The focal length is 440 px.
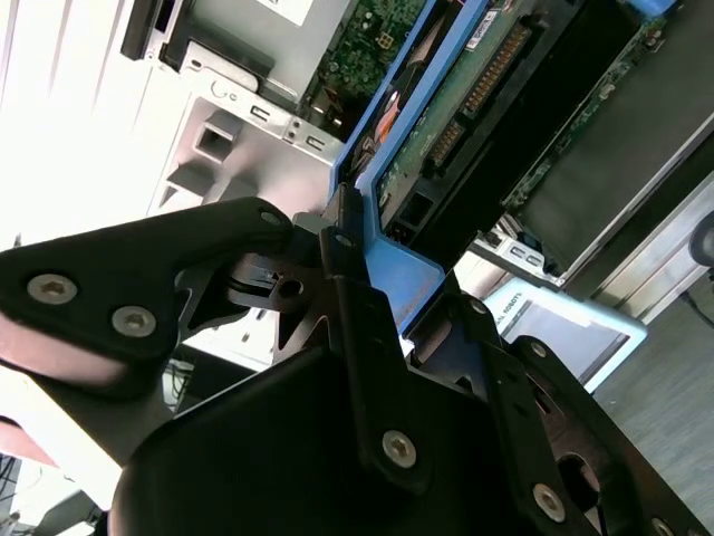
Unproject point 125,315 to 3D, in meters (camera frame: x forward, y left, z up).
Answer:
(0.069, 0.036, -0.008)

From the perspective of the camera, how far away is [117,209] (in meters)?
0.48

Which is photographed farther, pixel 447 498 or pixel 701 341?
pixel 701 341

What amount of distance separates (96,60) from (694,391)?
2.29 meters

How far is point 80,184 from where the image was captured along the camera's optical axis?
0.46 meters

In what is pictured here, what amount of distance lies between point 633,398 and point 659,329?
0.37m

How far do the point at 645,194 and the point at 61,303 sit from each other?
1.136 feet

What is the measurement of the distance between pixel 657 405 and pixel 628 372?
26.5 centimetres

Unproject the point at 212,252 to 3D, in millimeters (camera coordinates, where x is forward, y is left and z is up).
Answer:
(92, 30, 3)

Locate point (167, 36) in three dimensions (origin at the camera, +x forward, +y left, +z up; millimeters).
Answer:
(248, 107, 130)

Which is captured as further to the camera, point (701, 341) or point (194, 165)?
point (701, 341)

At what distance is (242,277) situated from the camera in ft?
0.34

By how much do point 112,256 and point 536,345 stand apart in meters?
0.10

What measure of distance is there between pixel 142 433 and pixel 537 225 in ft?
1.38

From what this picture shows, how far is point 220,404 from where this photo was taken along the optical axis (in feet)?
0.22

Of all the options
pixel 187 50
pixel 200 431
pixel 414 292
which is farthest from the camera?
pixel 187 50

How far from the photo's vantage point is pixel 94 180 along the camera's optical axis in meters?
0.46

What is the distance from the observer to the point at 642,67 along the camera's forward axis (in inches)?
15.37

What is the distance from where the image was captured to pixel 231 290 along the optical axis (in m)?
0.10

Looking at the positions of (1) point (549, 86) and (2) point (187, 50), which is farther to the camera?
(2) point (187, 50)

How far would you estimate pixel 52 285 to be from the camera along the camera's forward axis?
0.07 metres

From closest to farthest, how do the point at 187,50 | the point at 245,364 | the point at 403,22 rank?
the point at 187,50 → the point at 403,22 → the point at 245,364

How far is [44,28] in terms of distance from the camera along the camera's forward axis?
1.275ft
